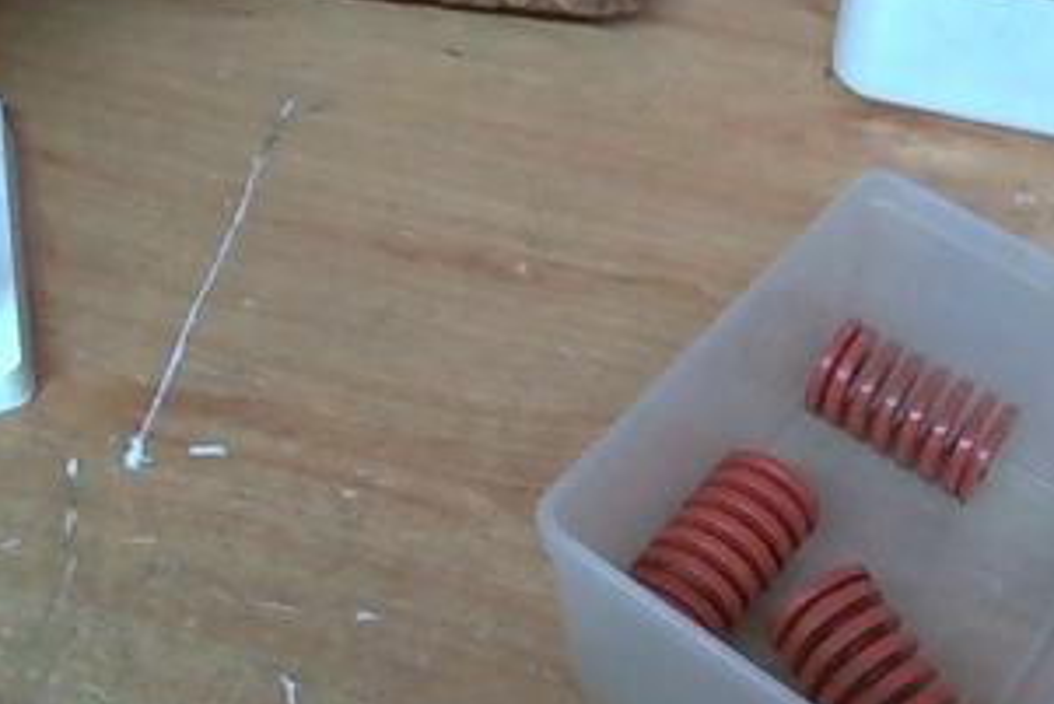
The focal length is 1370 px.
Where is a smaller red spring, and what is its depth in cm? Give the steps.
Pixel: (873, 387)
Edges: (821, 355), (992, 457)
Span in the image = sqrt((992 - 821)**2 + (457 - 355)**2) = 199 px
Actual span ~ 5.2 cm
Depth = focal length * actual span / span in the image = 1370 * 5.2 / 199 = 35.8 cm
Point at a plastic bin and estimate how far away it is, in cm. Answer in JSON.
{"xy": [1013, 579], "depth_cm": 35.8}
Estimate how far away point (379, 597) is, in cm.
34.3
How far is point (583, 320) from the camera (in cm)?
41.2
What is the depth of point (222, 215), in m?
0.43
